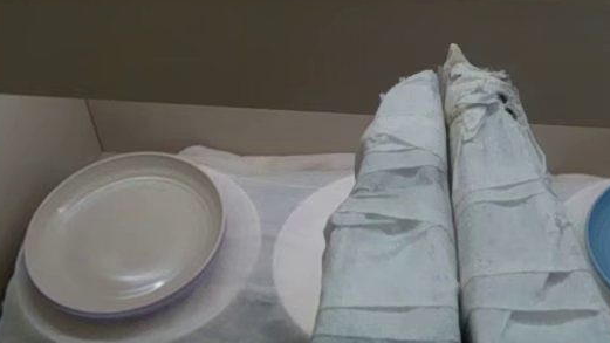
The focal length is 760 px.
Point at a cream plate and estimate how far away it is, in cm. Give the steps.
Position in the image: (125, 225)
Edge pixels: (27, 267), (222, 203)
Size in the image = sqrt((222 - 27)**2 + (267 - 203)**2) = 205 px
Actual size ~ 18.8 cm
Depth = focal length * actual size / size in the image = 760 * 18.8 / 205 = 69.7 cm
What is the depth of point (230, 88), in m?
0.418
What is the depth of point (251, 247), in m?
0.748
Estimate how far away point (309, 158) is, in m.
0.890
